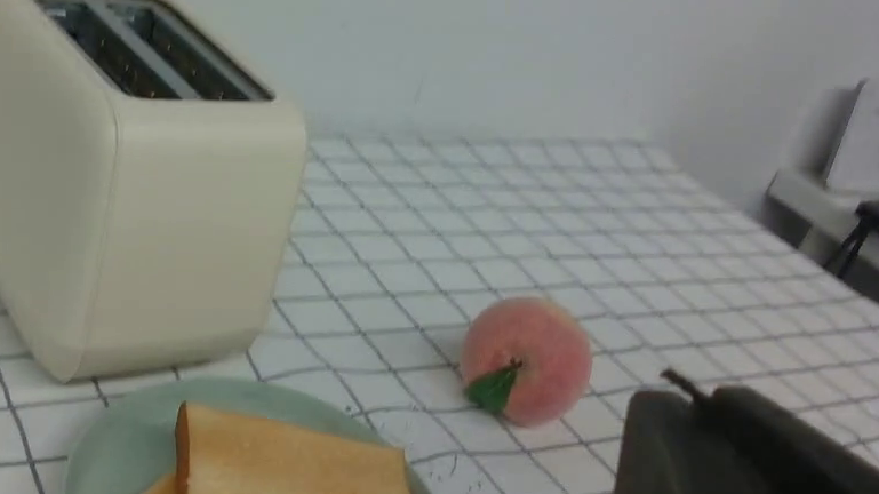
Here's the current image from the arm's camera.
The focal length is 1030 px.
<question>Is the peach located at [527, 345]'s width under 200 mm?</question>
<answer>Yes.</answer>
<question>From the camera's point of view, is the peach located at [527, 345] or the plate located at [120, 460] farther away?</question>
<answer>That's the peach.</answer>
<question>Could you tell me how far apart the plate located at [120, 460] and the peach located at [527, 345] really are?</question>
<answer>They're about 24.3 cm apart.</answer>
